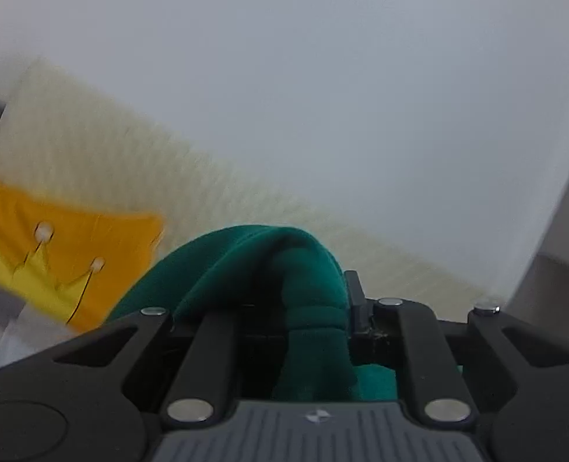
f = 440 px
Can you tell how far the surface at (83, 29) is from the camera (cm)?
about 112.2 centimeters
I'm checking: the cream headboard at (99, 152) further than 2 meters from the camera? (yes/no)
no
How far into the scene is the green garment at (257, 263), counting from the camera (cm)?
about 10.7 centimeters
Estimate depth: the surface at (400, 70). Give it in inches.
about 51.5 inches
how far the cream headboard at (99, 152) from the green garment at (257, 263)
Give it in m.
about 1.152 meters
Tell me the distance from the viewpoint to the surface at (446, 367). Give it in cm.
about 7.5 centimeters
